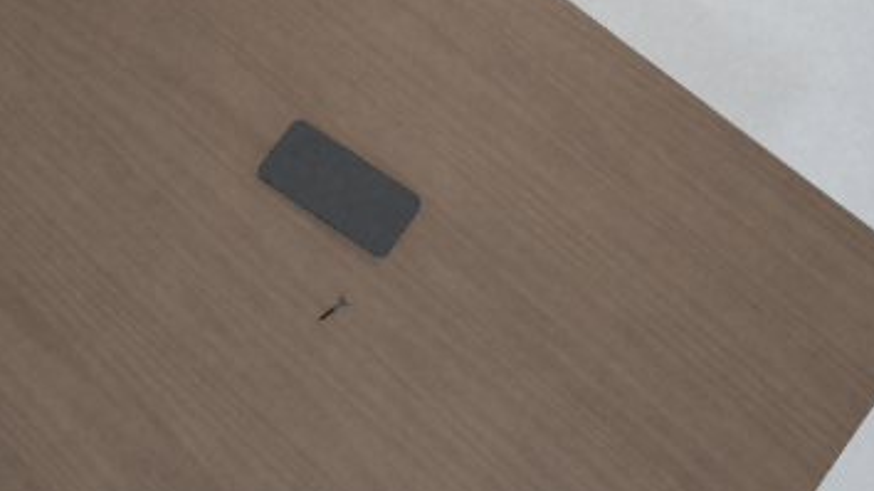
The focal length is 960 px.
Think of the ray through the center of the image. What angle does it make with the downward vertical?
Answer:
Around 16 deg
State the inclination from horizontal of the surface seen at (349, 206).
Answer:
Around 0 deg
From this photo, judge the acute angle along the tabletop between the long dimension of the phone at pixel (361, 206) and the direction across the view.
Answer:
Around 33 deg
